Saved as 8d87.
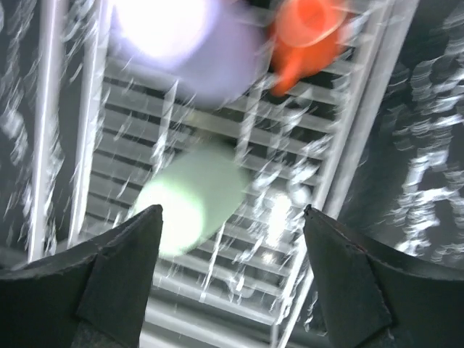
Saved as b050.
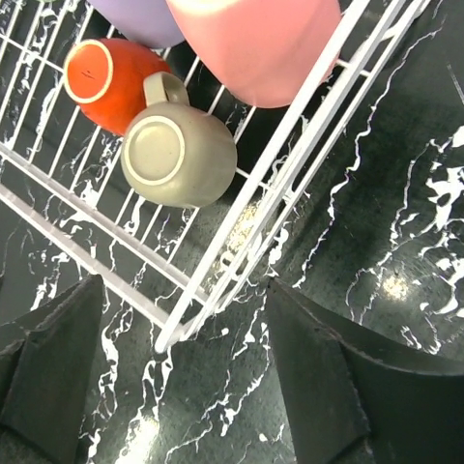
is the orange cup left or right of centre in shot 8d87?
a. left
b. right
b
